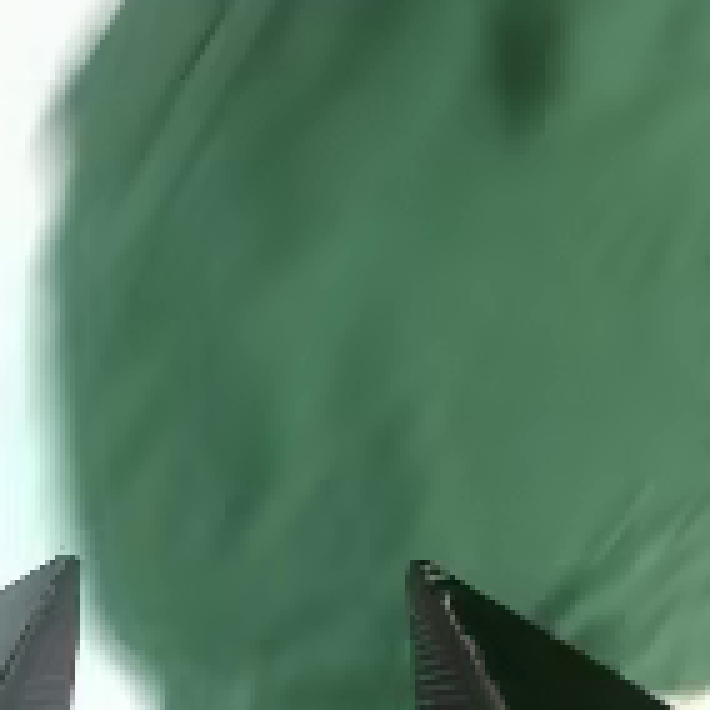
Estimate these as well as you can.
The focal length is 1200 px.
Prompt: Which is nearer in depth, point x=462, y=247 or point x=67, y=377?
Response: Point x=67, y=377.

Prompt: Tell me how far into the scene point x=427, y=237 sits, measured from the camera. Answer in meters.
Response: 0.341 metres.

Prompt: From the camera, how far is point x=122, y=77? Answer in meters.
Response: 0.262 metres.

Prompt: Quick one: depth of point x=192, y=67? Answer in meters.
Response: 0.273 metres.

